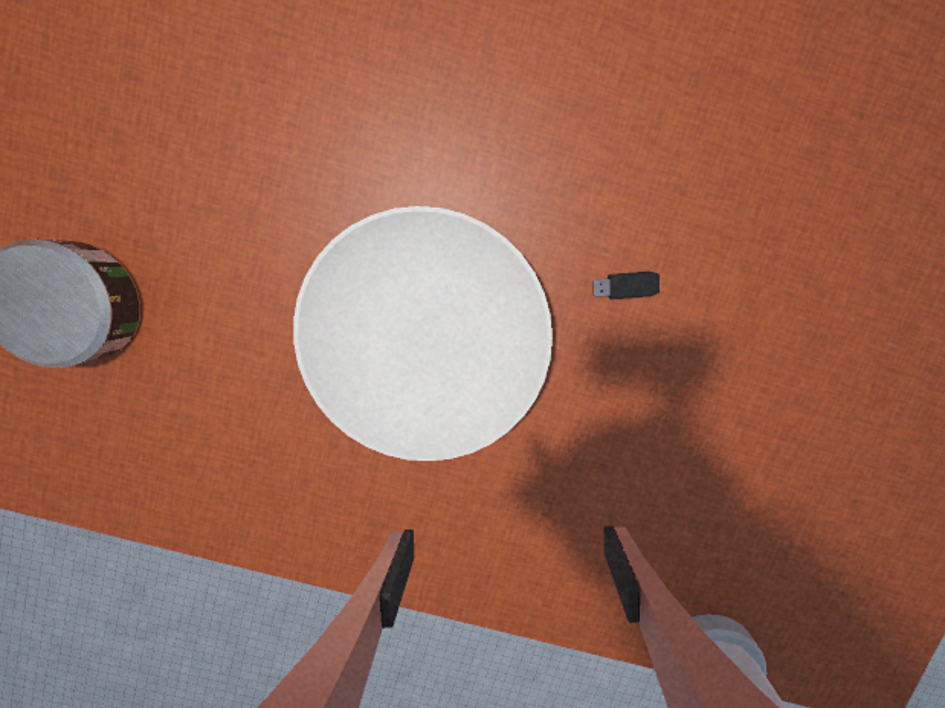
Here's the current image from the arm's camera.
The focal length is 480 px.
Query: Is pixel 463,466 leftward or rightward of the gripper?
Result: left
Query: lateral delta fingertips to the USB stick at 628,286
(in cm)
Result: right: 8.8 cm
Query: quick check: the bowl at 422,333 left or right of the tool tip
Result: left
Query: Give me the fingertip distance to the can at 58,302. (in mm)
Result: approximately 360 mm
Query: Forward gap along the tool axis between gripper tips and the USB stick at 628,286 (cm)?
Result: approximately 24.0 cm
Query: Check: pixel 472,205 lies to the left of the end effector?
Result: yes
